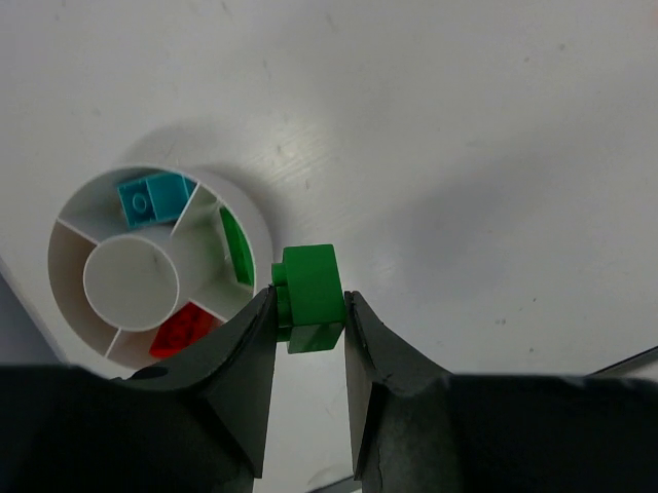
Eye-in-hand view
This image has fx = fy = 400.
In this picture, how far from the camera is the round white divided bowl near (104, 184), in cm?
27.9
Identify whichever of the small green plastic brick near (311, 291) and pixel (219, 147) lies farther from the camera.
pixel (219, 147)
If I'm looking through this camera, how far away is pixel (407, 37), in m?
0.323
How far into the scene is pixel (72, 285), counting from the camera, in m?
0.293
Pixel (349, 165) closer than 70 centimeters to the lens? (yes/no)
Yes.
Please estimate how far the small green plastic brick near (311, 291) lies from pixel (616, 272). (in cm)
33.1
